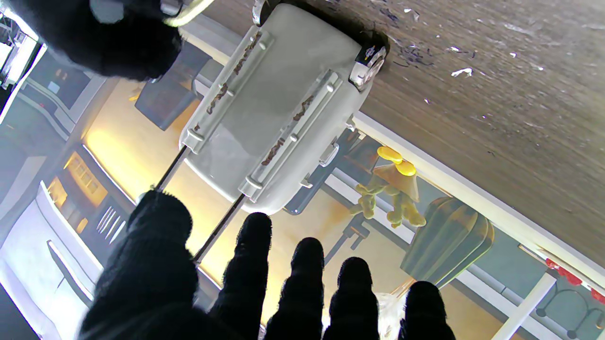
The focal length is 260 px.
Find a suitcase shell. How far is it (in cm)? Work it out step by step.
Position in the image: (280, 104)
Endpoints: (224, 196), (334, 28)
Apparent size = √((334 − 224)² + (196 − 28)²) = 201 px
Real size ≈ 27.0 cm
Depth = focal length × real size / apparent size = 260 × 27.0 / 201 = 34.9 cm
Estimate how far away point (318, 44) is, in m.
0.339
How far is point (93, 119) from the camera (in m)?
0.825
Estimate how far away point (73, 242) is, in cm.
76.1
